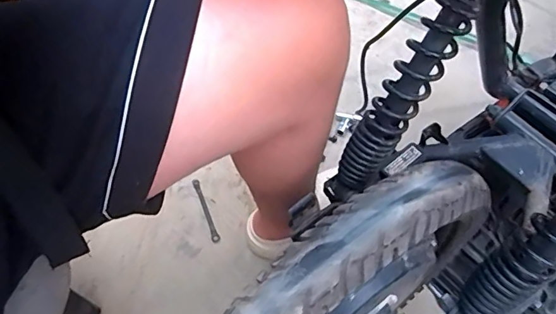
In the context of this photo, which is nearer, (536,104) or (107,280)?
(536,104)

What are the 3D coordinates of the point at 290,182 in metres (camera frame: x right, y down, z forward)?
(0.016, 0.031, 0.569)

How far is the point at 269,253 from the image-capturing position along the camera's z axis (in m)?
0.79

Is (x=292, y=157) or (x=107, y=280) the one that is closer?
(x=292, y=157)

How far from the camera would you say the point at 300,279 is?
358mm

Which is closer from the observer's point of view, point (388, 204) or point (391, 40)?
point (388, 204)

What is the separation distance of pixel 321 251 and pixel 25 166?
0.764 ft

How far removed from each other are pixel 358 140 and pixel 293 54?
0.549ft

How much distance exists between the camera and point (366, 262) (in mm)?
359

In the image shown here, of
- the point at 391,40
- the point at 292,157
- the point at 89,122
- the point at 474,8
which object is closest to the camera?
the point at 89,122

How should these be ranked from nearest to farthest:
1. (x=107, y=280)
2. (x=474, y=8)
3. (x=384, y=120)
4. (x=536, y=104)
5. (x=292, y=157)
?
(x=474, y=8) < (x=384, y=120) < (x=292, y=157) < (x=536, y=104) < (x=107, y=280)

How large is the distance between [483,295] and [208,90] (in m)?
0.32

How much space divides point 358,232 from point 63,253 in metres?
0.25

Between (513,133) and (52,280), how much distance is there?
572mm

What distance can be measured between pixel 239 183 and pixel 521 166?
0.51 meters

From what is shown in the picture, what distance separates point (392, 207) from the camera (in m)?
0.38

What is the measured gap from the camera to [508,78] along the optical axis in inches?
23.90

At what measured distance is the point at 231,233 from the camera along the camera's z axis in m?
0.85

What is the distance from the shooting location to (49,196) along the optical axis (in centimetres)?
35.6

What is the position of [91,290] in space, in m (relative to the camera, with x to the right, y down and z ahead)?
(-0.313, 0.223, 0.768)

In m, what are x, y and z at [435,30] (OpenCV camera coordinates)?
(0.143, -0.115, 0.415)

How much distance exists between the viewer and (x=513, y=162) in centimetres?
57.1

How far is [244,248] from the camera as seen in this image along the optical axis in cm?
82.9
